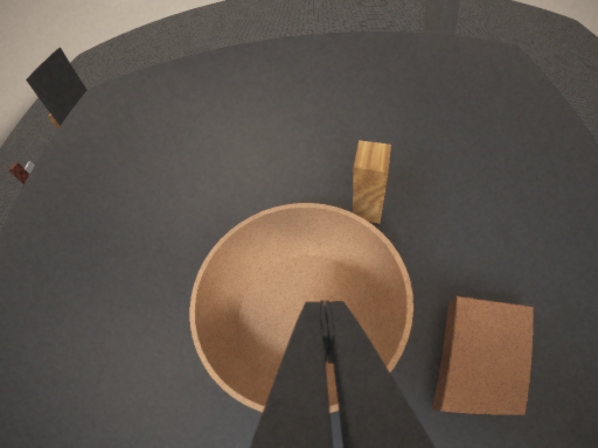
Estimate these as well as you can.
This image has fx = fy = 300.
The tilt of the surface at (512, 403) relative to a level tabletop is 0 degrees.
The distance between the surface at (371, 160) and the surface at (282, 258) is 101 millimeters.
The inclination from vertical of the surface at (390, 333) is 16 degrees.
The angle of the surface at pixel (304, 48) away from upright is 90 degrees.
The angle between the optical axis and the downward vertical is 32 degrees.
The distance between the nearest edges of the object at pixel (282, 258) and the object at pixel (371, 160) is 24 millimeters.
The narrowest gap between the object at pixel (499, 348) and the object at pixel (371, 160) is 85 millimeters.
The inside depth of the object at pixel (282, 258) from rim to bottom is 47 millimeters.
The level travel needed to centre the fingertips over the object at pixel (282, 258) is 21 millimeters.
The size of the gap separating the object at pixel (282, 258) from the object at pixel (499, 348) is 38 millimeters.
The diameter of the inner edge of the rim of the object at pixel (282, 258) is 126 millimeters.
